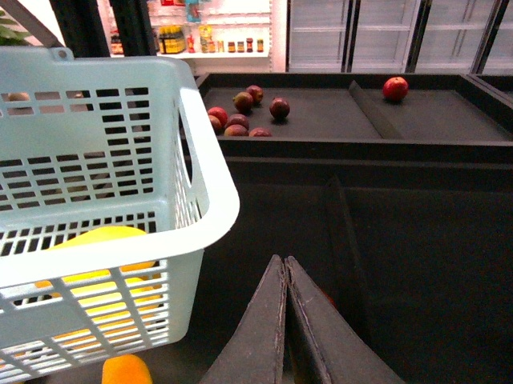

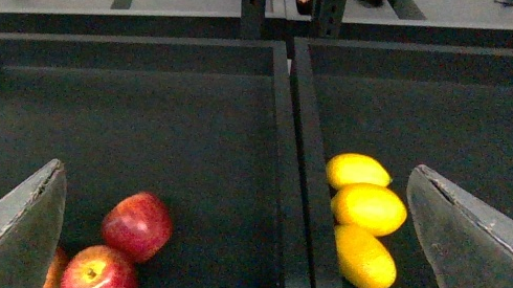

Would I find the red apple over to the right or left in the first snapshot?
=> Right.
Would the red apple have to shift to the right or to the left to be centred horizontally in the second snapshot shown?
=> Right.
